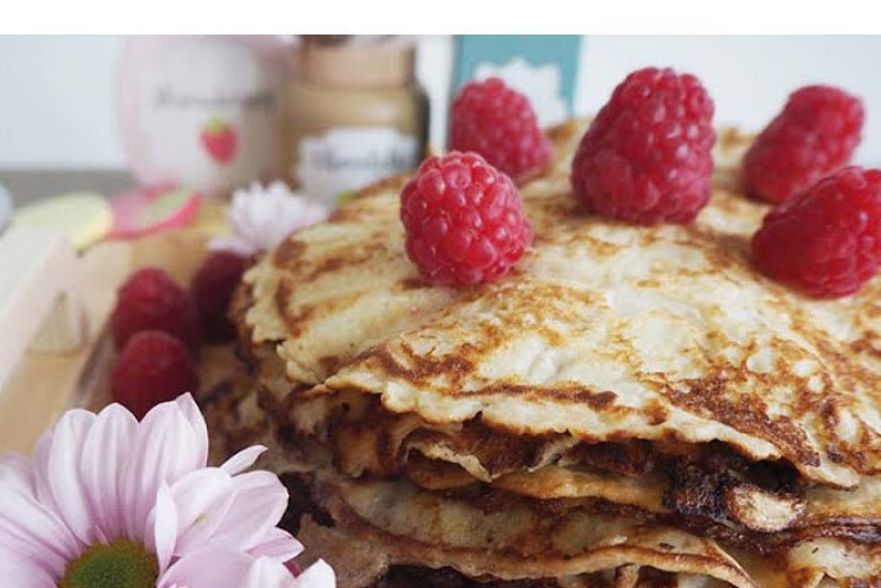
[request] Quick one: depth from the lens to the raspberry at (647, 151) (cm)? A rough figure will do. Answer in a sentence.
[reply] I'd say 25 centimetres.
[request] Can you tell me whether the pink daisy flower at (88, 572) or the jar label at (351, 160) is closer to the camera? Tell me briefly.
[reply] Closer: the pink daisy flower
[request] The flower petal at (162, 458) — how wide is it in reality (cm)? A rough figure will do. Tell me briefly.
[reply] 1 centimetre wide.
